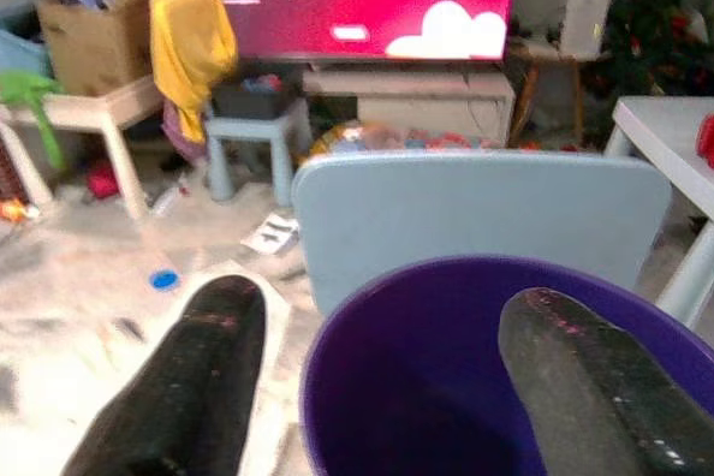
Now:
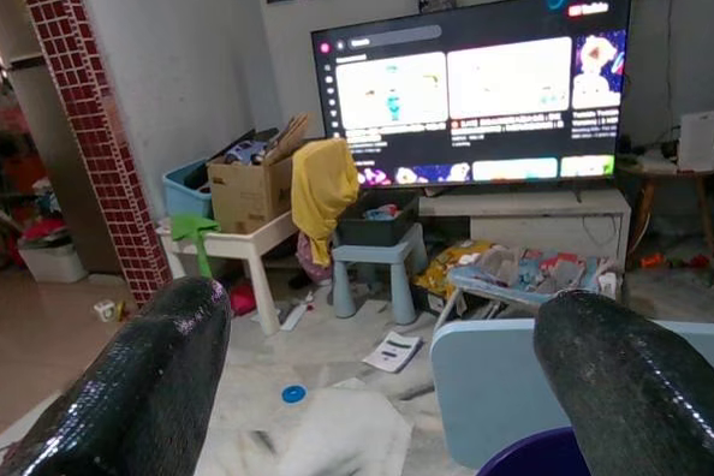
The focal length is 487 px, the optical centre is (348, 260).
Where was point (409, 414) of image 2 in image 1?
[288, 293]
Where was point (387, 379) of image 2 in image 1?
[266, 261]
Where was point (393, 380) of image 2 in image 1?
[273, 262]
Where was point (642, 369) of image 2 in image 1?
on the gripper
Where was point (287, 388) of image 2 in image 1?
[157, 274]
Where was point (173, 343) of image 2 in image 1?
on the gripper
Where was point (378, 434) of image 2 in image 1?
hidden
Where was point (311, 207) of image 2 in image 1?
[178, 69]
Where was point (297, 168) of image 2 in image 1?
[157, 19]
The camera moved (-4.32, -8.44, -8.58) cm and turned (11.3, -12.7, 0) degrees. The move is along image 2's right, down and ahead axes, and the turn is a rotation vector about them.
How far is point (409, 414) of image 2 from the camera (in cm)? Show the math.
Match in image 1: (288, 293)
Lens distortion: small
Corrected for the turn = (288, 293) rotated by (-11.3, 12.7, 0) degrees = (397, 392)
Disparity in y = 392 - 414 = -22 px
Pixels from centre = 392 - 260 = 132 px
Depth = (focal length * move down - pixels from centre * move ahead) / disparity = (487 * (-8.44) - 132 * (-8.58)) / (-22) = (-4110.28 - (-1132.56)) / (-22) = -2977.72 / (-22) = 135.4 cm
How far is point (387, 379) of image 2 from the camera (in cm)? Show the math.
Match in image 1: (266, 261)
Lens distortion: small
Corrected for the turn = (266, 261) rotated by (-11.3, 12.7, 0) degrees = (375, 358)
Disparity in y = 358 - 379 = -21 px
Pixels from centre = 358 - 260 = 98 px
Depth = (focal length * move down - pixels from centre * move ahead) / disparity = (487 * (-8.44) - 98 * (-8.58)) / (-21) = (-4110.28 - (-840.84)) / (-21) = -3269.44 / (-21) = 155.7 cm
